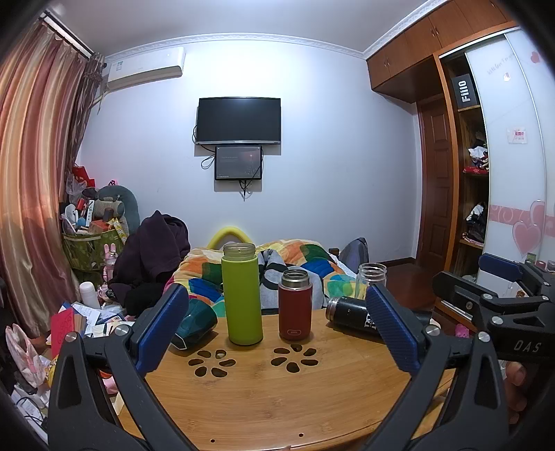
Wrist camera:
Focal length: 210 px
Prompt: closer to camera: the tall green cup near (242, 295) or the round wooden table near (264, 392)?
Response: round wooden table

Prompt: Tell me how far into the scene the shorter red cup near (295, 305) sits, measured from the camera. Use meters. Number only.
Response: 0.339

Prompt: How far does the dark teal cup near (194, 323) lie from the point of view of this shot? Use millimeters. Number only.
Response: 317

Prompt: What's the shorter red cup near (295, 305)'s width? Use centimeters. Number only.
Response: 5.7

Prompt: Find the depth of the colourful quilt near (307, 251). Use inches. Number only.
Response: 42.5

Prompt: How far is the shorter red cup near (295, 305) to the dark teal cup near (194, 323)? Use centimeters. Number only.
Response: 17.6

